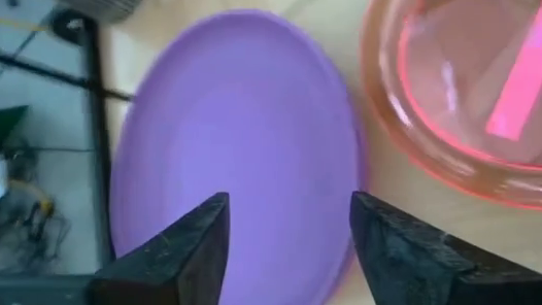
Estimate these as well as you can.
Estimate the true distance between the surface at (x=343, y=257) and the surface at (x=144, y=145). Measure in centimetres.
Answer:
17.1 centimeters
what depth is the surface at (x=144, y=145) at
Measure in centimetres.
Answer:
25.2 centimeters
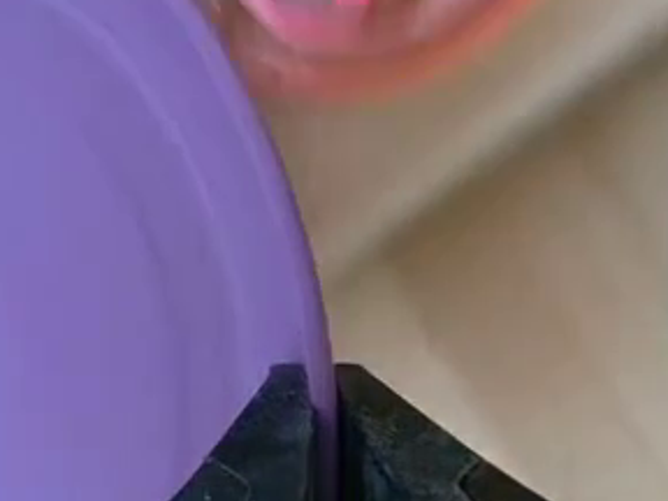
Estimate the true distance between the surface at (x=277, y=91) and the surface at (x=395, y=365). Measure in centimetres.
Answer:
11.2 centimeters
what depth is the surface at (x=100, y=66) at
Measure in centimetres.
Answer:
12.8 centimeters
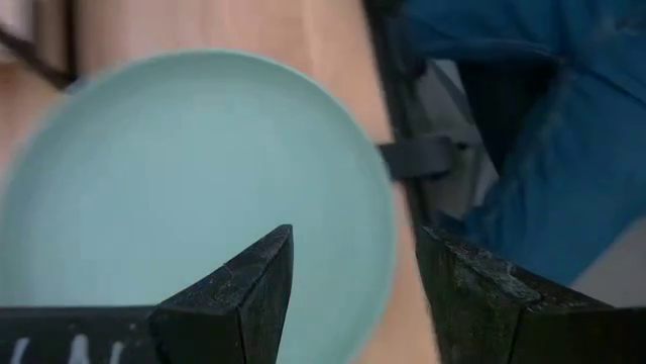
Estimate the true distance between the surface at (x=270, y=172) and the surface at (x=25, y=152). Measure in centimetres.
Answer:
12.5 centimeters
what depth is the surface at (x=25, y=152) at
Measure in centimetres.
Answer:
16.3 centimeters
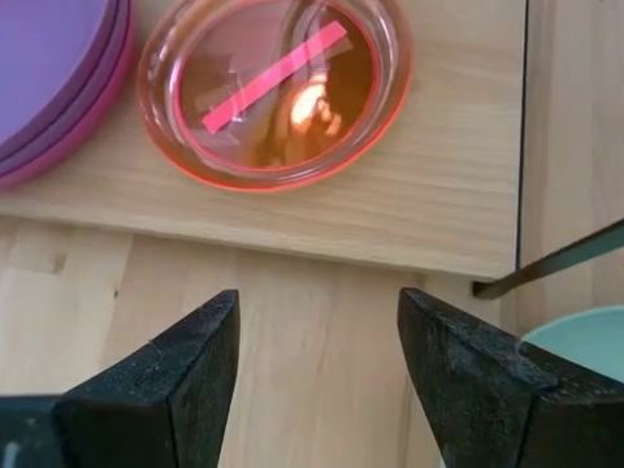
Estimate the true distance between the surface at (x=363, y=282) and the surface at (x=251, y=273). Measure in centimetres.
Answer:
6.9 centimeters
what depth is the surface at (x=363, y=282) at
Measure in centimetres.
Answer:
25.4 centimeters
